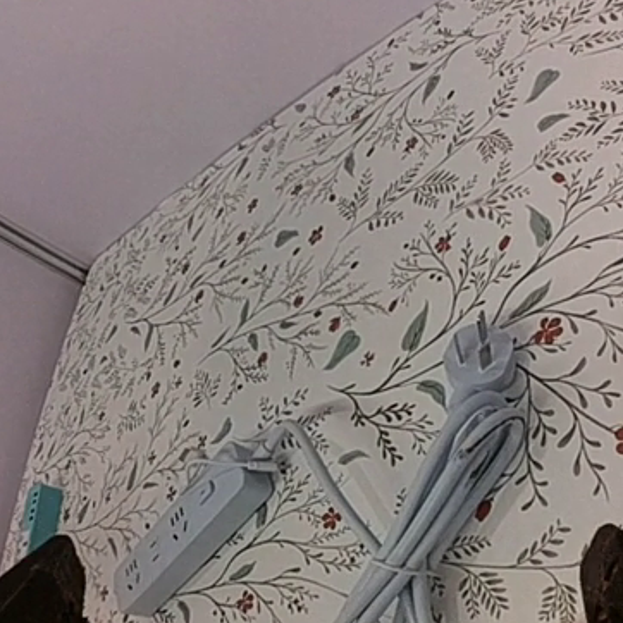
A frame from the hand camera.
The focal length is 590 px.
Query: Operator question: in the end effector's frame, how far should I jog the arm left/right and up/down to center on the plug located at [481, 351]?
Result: right: 76 mm, then down: 67 mm
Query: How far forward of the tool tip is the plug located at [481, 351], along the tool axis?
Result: ~175 mm
